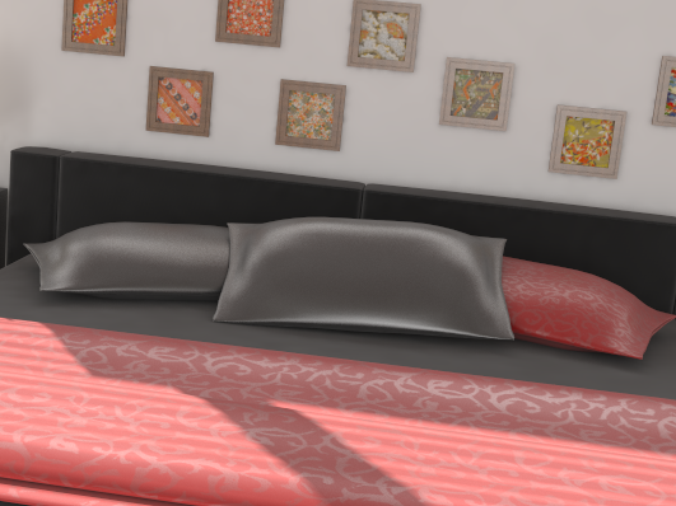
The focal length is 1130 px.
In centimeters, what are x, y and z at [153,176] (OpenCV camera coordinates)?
(-55, -23, 335)

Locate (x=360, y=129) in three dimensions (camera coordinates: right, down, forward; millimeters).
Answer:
(69, -377, 3444)

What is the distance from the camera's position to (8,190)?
11.8ft

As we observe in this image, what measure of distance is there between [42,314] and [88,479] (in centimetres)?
103

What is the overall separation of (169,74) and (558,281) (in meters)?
1.38

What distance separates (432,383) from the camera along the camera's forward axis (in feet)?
7.39

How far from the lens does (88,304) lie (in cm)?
272

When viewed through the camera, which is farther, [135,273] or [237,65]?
[237,65]

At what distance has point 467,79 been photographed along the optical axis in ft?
11.1

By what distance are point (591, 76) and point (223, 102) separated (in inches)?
43.4

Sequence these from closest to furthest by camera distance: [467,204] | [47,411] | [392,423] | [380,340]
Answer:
1. [47,411]
2. [392,423]
3. [380,340]
4. [467,204]

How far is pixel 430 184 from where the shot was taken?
3.45 m

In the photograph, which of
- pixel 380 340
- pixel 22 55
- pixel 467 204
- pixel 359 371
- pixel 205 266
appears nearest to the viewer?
pixel 359 371

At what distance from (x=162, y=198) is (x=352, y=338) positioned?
97 cm

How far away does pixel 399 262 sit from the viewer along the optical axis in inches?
108

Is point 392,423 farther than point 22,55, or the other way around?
point 22,55

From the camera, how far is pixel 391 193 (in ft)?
10.8

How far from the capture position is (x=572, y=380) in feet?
8.22

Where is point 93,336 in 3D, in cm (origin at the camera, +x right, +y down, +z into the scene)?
(-51, 17, 234)

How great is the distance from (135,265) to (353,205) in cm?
77

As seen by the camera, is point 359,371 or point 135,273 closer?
point 359,371

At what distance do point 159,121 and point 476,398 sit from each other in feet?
5.53

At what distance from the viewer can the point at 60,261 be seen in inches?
111
